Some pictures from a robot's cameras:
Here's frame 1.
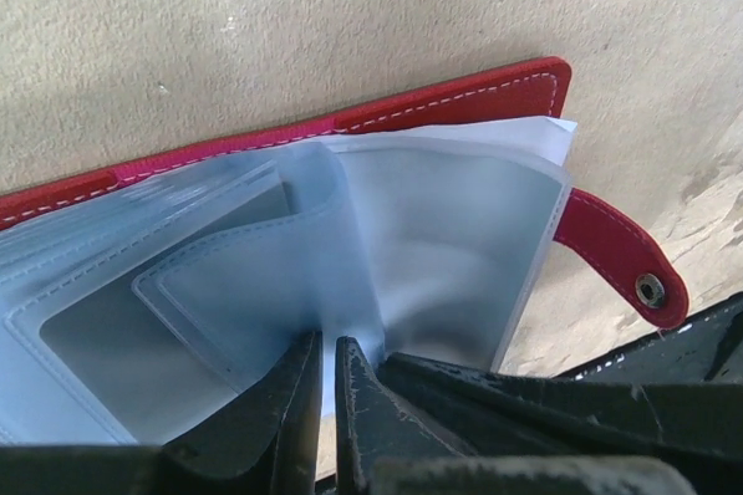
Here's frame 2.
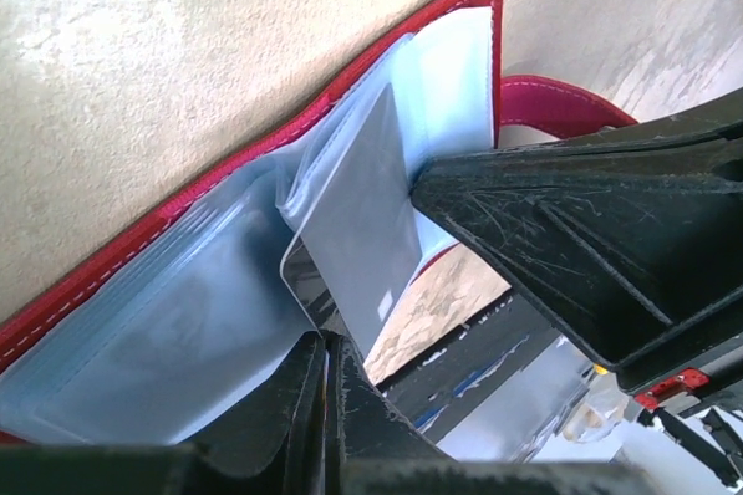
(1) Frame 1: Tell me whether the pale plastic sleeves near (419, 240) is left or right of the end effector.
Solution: right
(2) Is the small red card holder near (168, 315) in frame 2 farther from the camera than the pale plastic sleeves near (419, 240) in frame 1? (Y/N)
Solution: N
